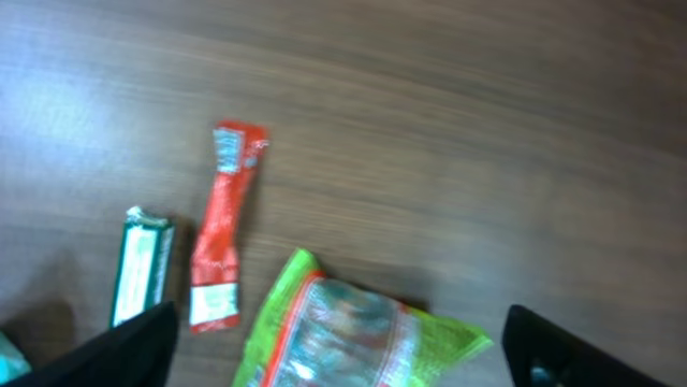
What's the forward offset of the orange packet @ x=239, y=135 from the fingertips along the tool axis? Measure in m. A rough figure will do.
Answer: 0.17
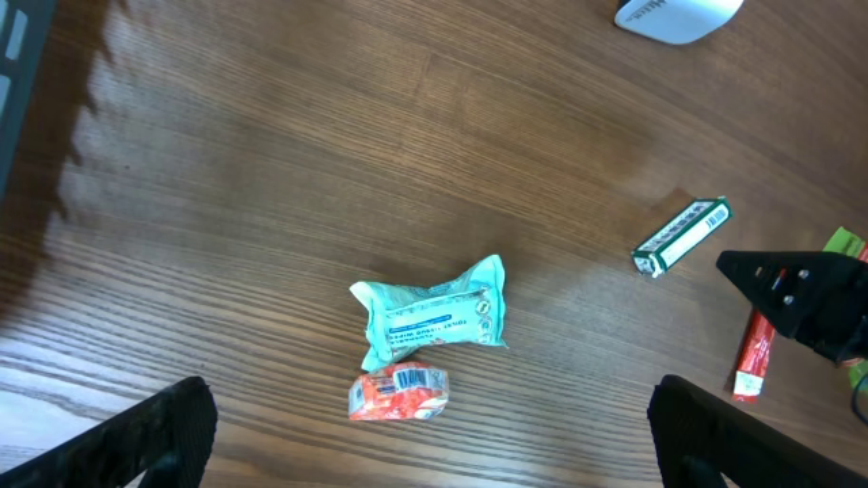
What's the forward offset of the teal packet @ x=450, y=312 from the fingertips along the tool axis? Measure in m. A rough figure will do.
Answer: 0.21
